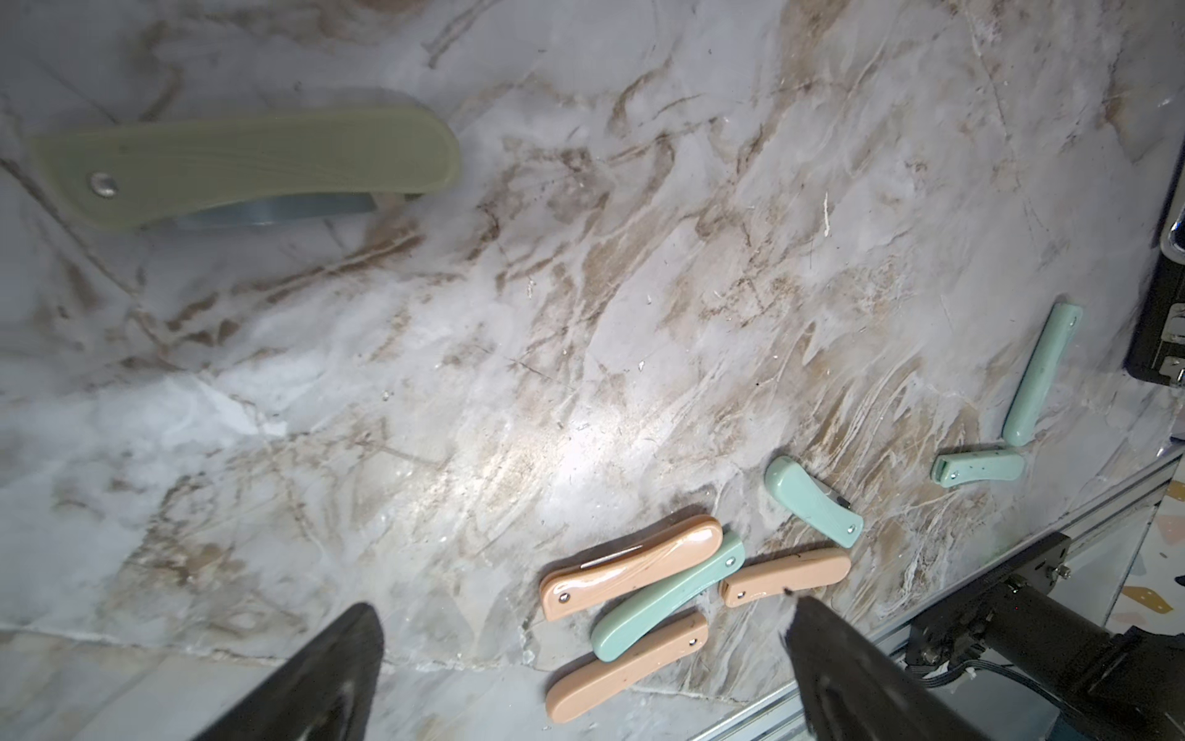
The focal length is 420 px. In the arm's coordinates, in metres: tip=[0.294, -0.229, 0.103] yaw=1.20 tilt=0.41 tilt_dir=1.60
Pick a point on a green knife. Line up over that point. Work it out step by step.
Green knife: pixel (644, 611)
Where the gripper would land: (507, 450)
Error right in the image ~ 0.064 m
Error up in the image ~ -0.094 m
Image right, in the arm's axes = (cos(yaw), sin(yaw)) = (cos(1.20), sin(1.20)) = (0.362, 0.932)
Image up, in the arm's axes = (-sin(yaw), cos(yaw)) = (-0.932, 0.362)
Move = error right * image right + error up * image up = 0.064 * (0.362, 0.932) + (-0.094) * (-0.932, 0.362) = (0.111, 0.026) m
Goal = tip + move = (0.294, -0.229) + (0.111, 0.026) = (0.405, -0.203) m
Length of the move = sqrt(0.111**2 + 0.026**2) = 0.114 m
Already lined up (within 0.02 m)? 0.114 >= 0.02, so no
